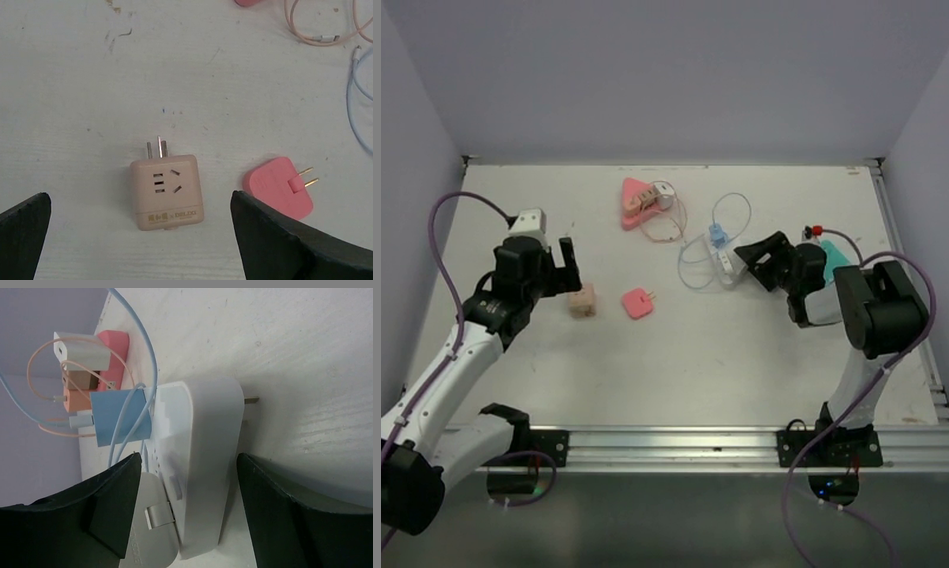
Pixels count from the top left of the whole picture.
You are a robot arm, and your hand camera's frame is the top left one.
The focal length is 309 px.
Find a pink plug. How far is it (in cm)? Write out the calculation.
Location: (280, 187)
Edges: (249, 170), (310, 197)
Size in the image = √((310 - 249)² + (197 - 170)²) = 67 px
True size ≈ 6.9 cm
Depth = focal length · true size / size in the image = 309 · 6.9 / 67 = 31.8 cm
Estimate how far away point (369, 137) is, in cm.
34.8
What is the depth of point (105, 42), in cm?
31.8
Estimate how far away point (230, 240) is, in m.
0.308
